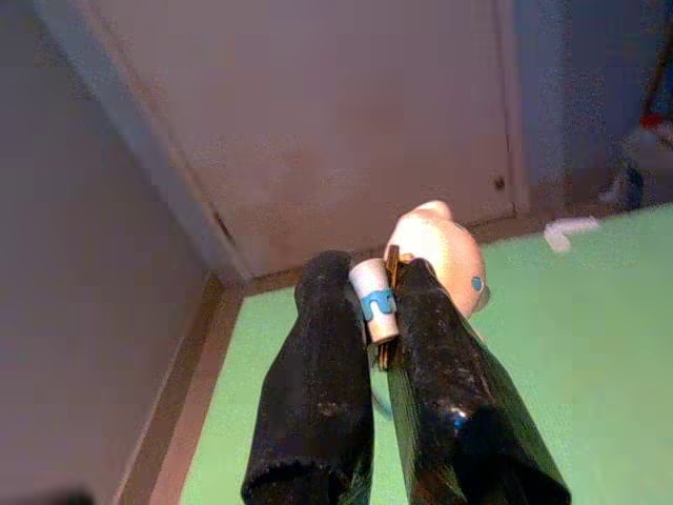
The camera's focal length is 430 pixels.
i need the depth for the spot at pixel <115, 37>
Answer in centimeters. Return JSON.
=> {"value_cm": 99.5}
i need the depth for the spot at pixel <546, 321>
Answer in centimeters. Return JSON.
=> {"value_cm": 35.3}
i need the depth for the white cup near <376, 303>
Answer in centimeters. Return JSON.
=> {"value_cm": 8.4}
